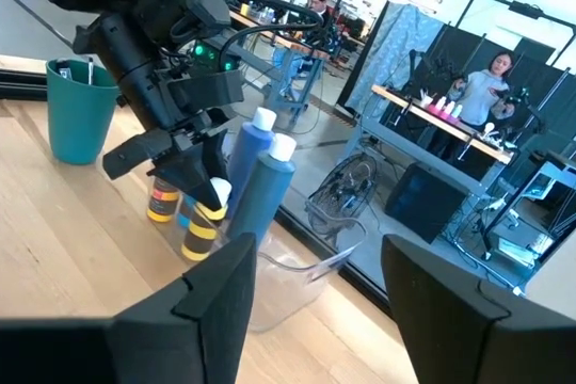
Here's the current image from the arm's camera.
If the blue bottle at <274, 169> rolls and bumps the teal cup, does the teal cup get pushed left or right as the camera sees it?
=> left
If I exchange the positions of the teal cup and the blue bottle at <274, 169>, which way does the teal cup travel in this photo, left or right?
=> right
